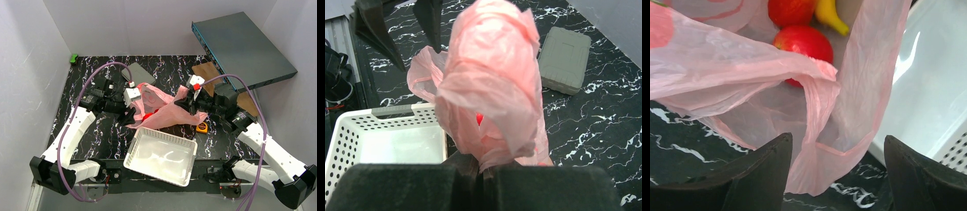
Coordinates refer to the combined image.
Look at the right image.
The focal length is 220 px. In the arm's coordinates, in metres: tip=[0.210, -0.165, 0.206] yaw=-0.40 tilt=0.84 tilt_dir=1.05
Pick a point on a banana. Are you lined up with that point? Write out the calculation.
Banana: at (831, 11)
Going straight down, the gripper lands at: (828, 128)
Error right in the image ≈ 0.010 m
Error up in the image ≈ 0.146 m
Image right, in the arm's axes = (cos(yaw), sin(yaw)) = (cos(-0.40), sin(-0.40)) = (0.921, -0.389)
Image up, in the arm's axes = (-sin(yaw), cos(yaw)) = (0.389, 0.921)
Move = error right × image right + error up × image up = 0.010 × (0.921, -0.389) + 0.146 × (0.389, 0.921) = (0.066, 0.131) m
Goal = tip + move = (0.210, -0.165) + (0.066, 0.131) = (0.276, -0.034) m
Length of the move = √(0.066² + 0.131²) = 0.147 m
Lined up (within 0.02 m)? 0.147 ≥ 0.02, so no
